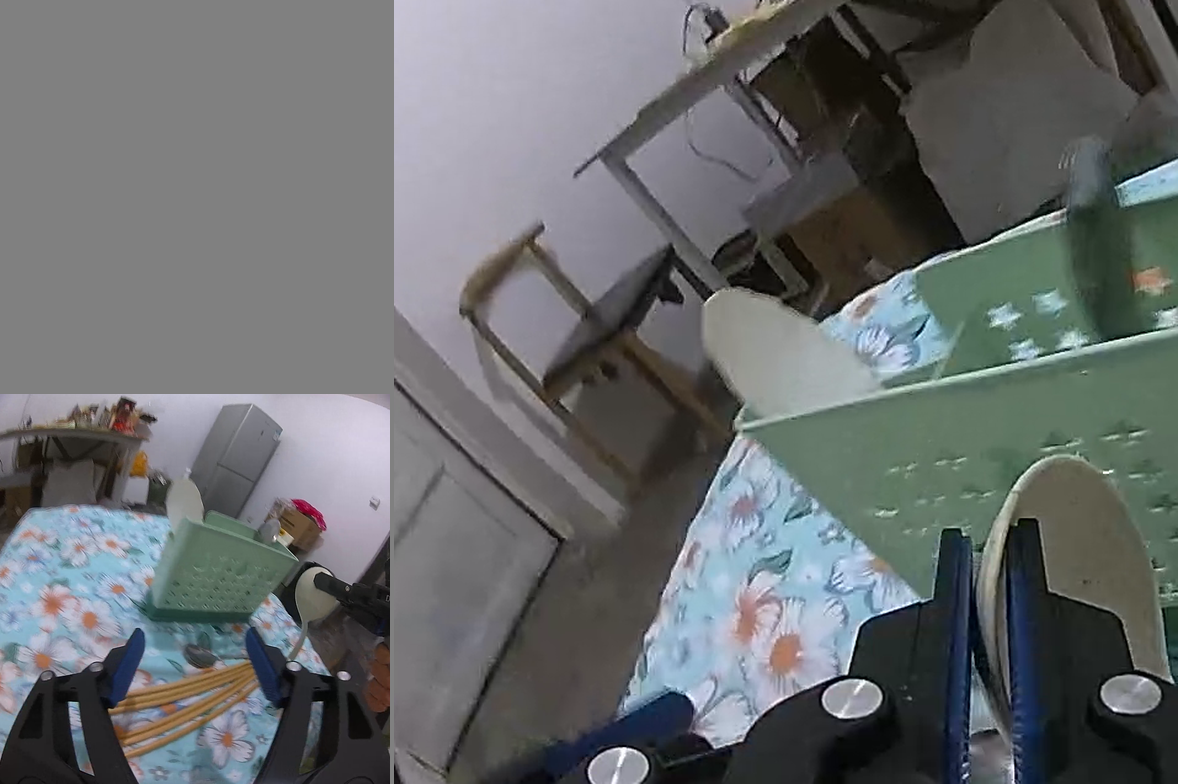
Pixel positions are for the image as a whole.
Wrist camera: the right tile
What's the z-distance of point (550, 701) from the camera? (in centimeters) ~160.2 centimeters
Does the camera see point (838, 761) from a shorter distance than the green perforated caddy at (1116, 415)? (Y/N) Y
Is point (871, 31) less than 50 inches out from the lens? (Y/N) N
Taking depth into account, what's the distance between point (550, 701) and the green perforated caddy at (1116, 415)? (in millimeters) ~1721 millimeters
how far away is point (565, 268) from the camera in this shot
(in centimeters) ~210.0 centimeters
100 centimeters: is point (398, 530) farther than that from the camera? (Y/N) Y
